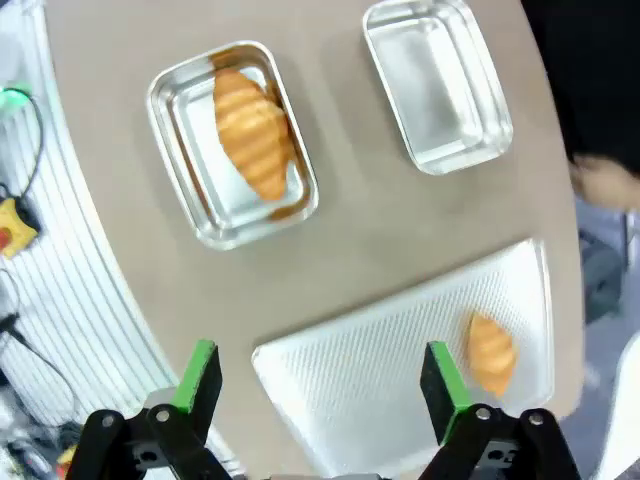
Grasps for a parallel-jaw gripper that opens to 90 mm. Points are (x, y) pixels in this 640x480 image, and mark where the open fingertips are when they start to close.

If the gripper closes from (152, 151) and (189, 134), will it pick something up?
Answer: Yes

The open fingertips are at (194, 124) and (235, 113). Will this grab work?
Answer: No

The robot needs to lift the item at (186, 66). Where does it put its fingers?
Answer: [[218, 151], [301, 121]]

